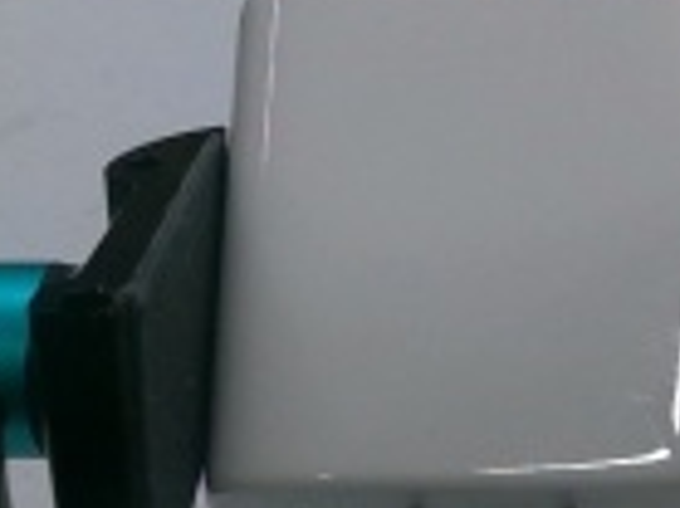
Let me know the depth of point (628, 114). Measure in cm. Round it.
That's 8 centimetres.

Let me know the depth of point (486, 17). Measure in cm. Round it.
Looks like 9 centimetres.

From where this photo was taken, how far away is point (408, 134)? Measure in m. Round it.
0.08 metres from the camera.

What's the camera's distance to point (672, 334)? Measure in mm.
I'd estimate 76 millimetres.

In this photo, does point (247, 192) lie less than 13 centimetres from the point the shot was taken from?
yes

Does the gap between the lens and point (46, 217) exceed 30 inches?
no

